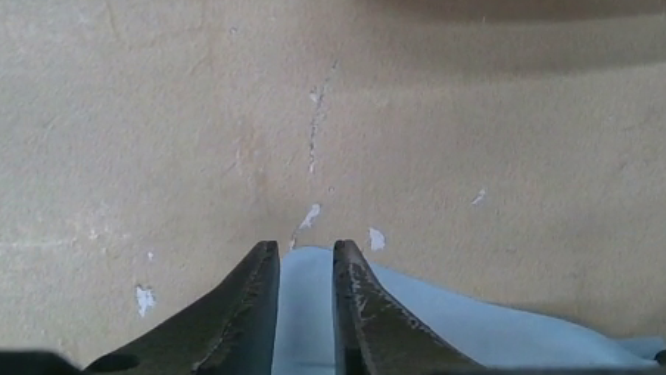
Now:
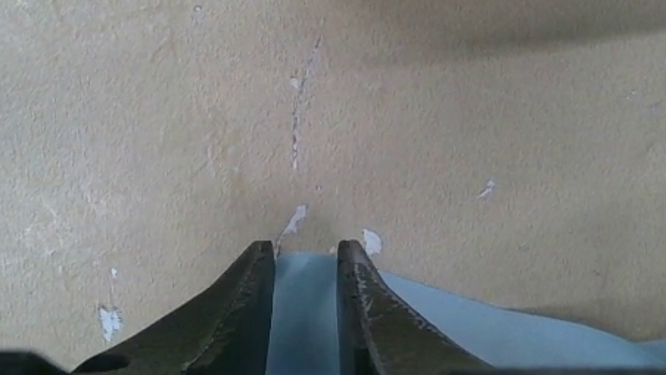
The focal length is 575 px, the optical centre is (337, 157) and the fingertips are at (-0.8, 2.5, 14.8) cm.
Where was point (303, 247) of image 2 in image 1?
[316, 241]
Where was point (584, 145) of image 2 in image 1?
[565, 162]
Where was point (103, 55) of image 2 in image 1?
[151, 67]
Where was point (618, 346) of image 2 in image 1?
[595, 341]
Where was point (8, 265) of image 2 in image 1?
[59, 244]
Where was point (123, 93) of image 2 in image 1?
[165, 100]
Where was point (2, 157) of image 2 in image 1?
[59, 150]
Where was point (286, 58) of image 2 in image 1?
[307, 76]
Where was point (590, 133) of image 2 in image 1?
[571, 152]
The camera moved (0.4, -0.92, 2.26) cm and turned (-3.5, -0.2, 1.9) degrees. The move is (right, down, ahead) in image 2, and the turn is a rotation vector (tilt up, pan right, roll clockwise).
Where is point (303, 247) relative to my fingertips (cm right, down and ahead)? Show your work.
Same point in image 1: (316, 241)
Lens distortion: small
Without the rotation = (316, 241) rotated by (3.5, 0.2, -1.9) degrees = (320, 206)
Disparity in y = 206 - 247 = -41 px
Pixels from centre = 206 - 157 = 49 px
Depth = (focal length × move down - pixels from centre × move ahead) / disparity = (575 × (-0.92) - 49 × 2.26) / (-41) = (-529 - 110.74) / (-41) = -639.74 / (-41) = 15.6 cm
Right of the camera = (x - centre x) × depth / focal length = (303 - 337) × 15.6 / 575 = -0.9 cm
Down from the camera = (y - centre y) × depth / focal length = (247 - 157) × 15.6 / 575 = 2.4 cm
Offset = (right, down, depth) - fingertips = (-0.9, 2.4, 15.6) - (-0.8, 2.5, 14.8) = (-0.1, -0.1, 0.8) cm
Between the fingers? maybe
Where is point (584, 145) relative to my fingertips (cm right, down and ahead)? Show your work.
Same point in image 1: (565, 162)
Lens distortion: small
Without the rotation = (565, 162) rotated by (3.5, 0.2, -1.9) degrees = (567, 119)
Disparity in y = 119 - 145 = -26 px
Pixels from centre = 119 - 157 = -38 px
Depth = (focal length × move down - pixels from centre × move ahead) / disparity = (575 × (-0.92) - (-38) × 2.26) / (-26) = (-529 - (-85.88)) / (-26) = -443.12 / (-26) = 17.0 cm
Right of the camera = (x - centre x) × depth / focal length = (584 - 337) × 17.0 / 575 = 7.3 cm
Down from the camera = (y - centre y) × depth / focal length = (145 - 157) × 17.0 / 575 = -0.4 cm
Offset = (right, down, depth) - fingertips = (7.3, -0.4, 17.0) - (-0.8, 2.5, 14.8) = (8.1, -2.9, 2.2) cm
Between the fingers? no
